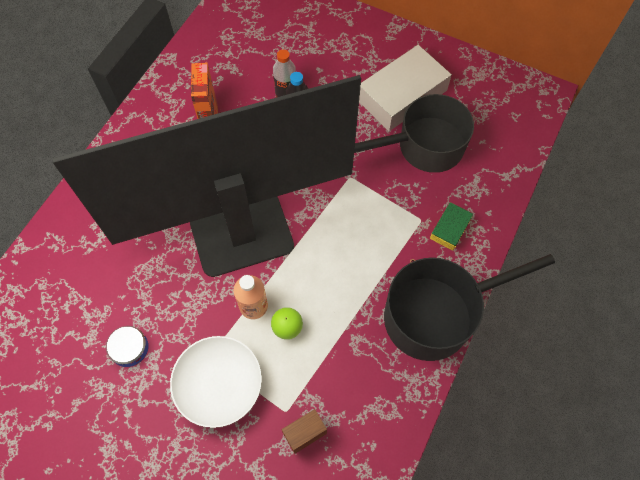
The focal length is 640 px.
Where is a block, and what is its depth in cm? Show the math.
Location: (304, 431)
Endpoints: (288, 441), (321, 421)
Size in pixels = √((321 − 288)² + (441 − 421)²) = 39 px
Real size ≈ 7.6 cm
Distance from the camera = focal length × real size ÷ size in pixels = 640 × 7.6 ÷ 39 = 124.7 cm
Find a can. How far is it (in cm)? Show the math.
Location: (127, 346)
Endpoints: (112, 360), (141, 331)
Size in pixels = √((141 − 112)² + (360 − 331)²) = 41 px
Real size ≈ 8.4 cm
Distance from the camera = focal length × real size ÷ size in pixels = 640 × 8.4 ÷ 41 = 131.1 cm
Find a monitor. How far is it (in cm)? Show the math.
Location: (221, 174)
Endpoints: (100, 226), (353, 157)
Size in pixels = √((353 − 100)² + (226 − 157)²) = 262 px
Real size ≈ 53.5 cm
Distance from the camera = focal length × real size ÷ size in pixels = 640 × 53.5 ÷ 262 = 130.7 cm
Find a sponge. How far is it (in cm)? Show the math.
Location: (451, 226)
Endpoints: (440, 220), (463, 232)
Size in pixels = √((463 − 440)² + (232 − 220)²) = 26 px
Real size ≈ 6.0 cm
Distance from the camera = focal length × real size ÷ size in pixels = 640 × 6.0 ÷ 26 = 147.7 cm
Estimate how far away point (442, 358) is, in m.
1.383
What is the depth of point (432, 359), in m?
1.376
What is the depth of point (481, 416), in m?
2.257
